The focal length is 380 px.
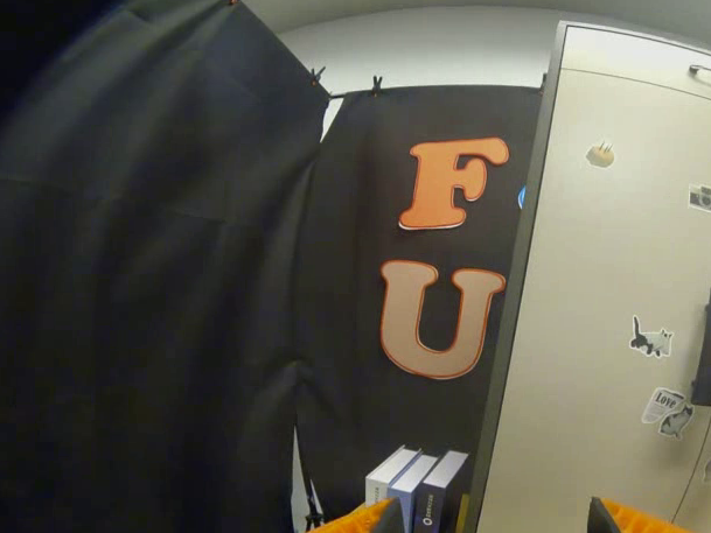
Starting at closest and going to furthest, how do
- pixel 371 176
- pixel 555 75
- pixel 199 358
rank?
pixel 555 75 < pixel 199 358 < pixel 371 176

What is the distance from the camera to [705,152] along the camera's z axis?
30.0cm

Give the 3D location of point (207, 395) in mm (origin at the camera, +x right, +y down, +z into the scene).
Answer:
(-403, 332, 852)

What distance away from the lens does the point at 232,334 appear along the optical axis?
0.942 metres

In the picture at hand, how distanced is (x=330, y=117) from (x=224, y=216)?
0.600 metres

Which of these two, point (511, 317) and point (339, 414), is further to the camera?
point (339, 414)

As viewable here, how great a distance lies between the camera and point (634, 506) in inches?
10.16

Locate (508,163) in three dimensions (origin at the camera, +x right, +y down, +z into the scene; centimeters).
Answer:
(38.7, -33.1, 92.6)

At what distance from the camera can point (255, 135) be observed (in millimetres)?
967

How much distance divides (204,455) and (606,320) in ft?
3.170

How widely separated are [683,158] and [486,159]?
0.667 m

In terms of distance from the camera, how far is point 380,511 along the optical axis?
0.125 metres

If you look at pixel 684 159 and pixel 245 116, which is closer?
pixel 684 159

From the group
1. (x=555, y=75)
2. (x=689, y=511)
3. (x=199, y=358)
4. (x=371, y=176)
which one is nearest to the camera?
(x=689, y=511)

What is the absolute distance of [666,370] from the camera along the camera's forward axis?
281 millimetres

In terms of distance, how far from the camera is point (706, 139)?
302mm

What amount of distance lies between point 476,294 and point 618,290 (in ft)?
1.881

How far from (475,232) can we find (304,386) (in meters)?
0.703

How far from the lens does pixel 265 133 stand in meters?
0.999

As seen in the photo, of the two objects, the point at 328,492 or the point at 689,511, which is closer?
the point at 689,511

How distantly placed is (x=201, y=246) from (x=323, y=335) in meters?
0.460

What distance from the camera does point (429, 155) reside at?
1.040 meters

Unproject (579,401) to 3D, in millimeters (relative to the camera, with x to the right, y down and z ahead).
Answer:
(234, 165, 321)
